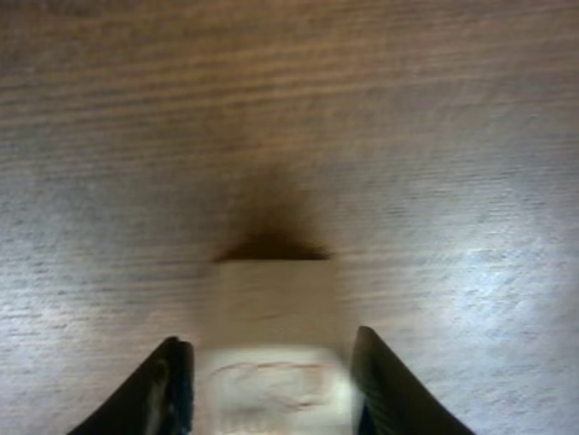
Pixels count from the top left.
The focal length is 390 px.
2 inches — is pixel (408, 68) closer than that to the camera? No
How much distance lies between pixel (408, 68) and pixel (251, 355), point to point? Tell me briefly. The distance of pixel (408, 68) from pixel (251, 355) is about 2.7 inches.
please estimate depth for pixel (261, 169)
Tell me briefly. The estimated depth of pixel (261, 169) from the camera is 3.6 inches.
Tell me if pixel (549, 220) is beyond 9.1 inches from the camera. No
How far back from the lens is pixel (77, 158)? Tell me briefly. The range from the camera to pixel (77, 158) is 3.4 inches.
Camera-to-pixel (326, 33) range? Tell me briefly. Seen from the camera, pixel (326, 33) lies at a depth of 3.1 inches.
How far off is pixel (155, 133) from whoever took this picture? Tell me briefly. The camera sees pixel (155, 133) at a depth of 3.4 inches.
